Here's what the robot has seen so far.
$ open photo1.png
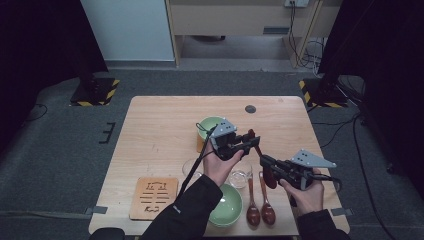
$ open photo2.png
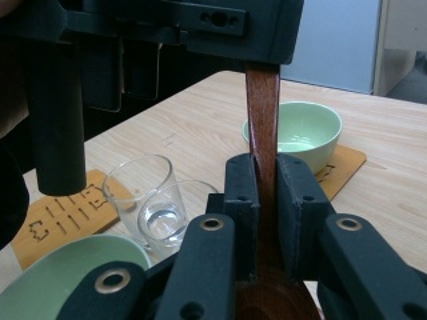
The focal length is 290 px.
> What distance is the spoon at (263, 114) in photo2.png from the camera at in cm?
9.3 cm
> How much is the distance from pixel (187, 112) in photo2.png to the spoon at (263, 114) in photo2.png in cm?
51.6 cm
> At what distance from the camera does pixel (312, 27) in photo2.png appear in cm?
155.6 cm
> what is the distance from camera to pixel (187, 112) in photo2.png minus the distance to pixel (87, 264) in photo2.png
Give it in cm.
34.5 cm
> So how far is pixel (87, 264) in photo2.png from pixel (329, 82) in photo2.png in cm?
172.4 cm
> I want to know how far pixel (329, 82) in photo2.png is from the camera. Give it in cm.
167.3 cm
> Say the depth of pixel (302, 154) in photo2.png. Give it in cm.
30.6 cm
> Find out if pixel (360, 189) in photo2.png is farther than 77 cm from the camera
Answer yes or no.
no
